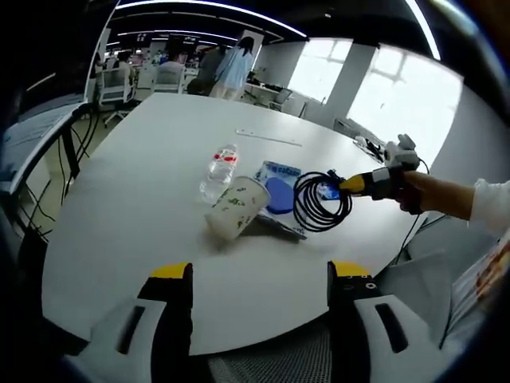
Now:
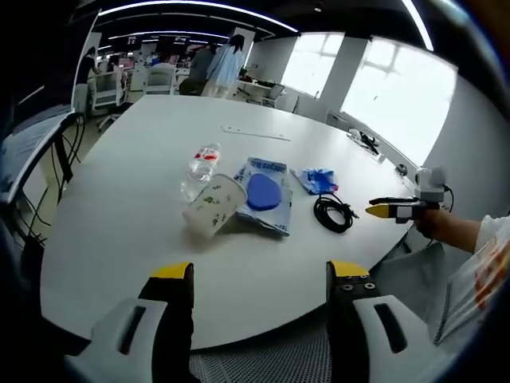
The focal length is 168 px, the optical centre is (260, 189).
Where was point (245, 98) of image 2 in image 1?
[252, 101]
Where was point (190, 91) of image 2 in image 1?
[198, 91]
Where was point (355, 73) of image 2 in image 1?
[362, 80]
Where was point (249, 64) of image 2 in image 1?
[257, 67]
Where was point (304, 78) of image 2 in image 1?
[311, 83]
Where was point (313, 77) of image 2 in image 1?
[320, 83]
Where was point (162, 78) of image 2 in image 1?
[170, 77]
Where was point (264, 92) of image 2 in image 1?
[272, 96]
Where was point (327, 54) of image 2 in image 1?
[334, 60]
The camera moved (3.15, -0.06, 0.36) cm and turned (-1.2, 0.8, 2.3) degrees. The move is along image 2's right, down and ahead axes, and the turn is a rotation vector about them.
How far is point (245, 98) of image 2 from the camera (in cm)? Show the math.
In image 1: (252, 101)
Lens distortion: too large to triangulate
Estimated depth ≈ 349.4 cm
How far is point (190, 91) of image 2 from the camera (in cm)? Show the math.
In image 1: (198, 91)
Lens distortion: too large to triangulate
Estimated depth ≈ 223.5 cm
